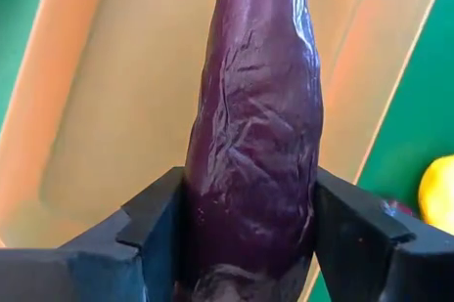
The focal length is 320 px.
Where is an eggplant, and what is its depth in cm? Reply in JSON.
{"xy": [252, 154], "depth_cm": 8.1}
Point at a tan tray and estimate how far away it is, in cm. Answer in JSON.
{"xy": [94, 136], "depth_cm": 21.9}
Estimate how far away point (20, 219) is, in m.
0.22
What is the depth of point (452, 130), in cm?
26.3
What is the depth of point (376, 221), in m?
0.07
